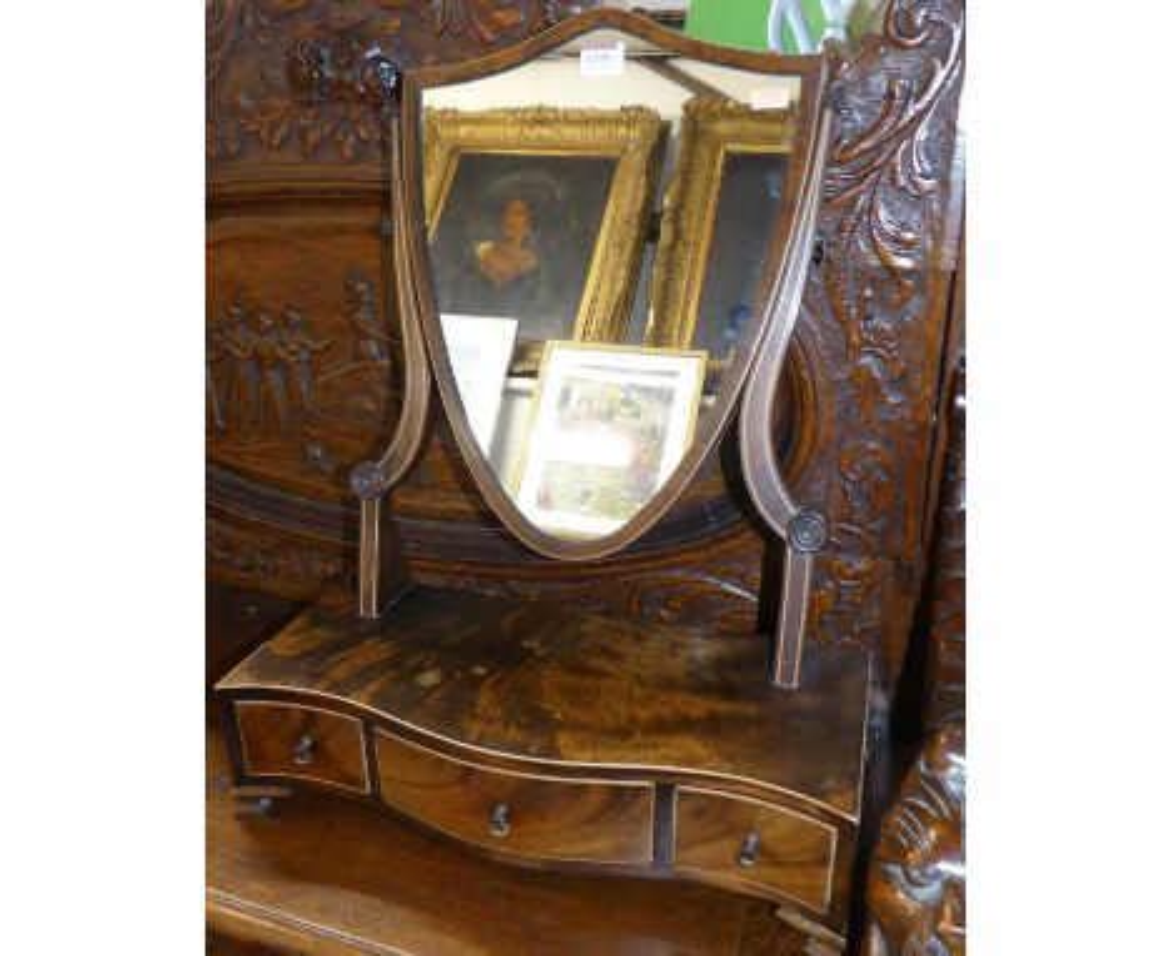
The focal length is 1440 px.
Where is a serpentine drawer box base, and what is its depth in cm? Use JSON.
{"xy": [569, 742], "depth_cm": 99.0}
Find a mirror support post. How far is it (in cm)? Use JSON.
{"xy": [764, 454], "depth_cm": 100.4}
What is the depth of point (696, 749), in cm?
97.9
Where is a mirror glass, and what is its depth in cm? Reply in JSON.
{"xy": [601, 261], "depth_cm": 102.4}
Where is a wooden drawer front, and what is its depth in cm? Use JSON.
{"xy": [519, 807], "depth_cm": 100.3}
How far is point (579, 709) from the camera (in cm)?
102.1
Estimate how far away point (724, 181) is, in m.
0.993
